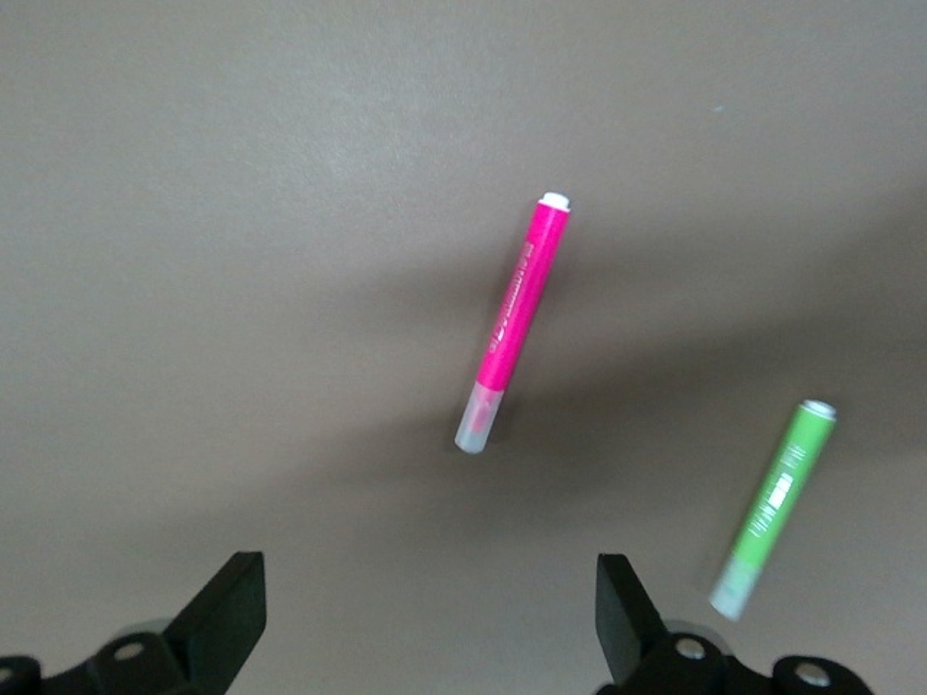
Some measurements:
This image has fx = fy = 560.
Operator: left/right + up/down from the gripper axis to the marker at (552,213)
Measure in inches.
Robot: It's 1.9 in right and 4.6 in up in the gripper's frame.
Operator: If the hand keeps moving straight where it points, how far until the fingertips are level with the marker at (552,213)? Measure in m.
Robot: About 0.102 m along the axis.
